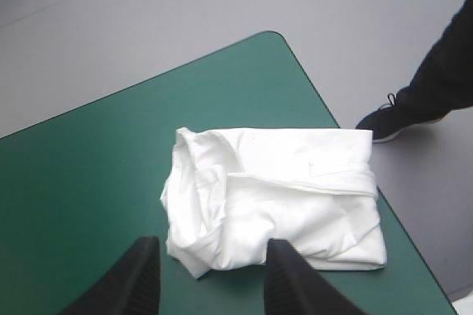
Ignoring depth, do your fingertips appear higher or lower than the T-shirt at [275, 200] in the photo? Lower.
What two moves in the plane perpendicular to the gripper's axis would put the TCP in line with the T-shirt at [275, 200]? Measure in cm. Right 7.7 centimetres, down 14.0 centimetres.
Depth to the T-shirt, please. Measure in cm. 47.7 centimetres.
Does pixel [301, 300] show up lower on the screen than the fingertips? Yes.
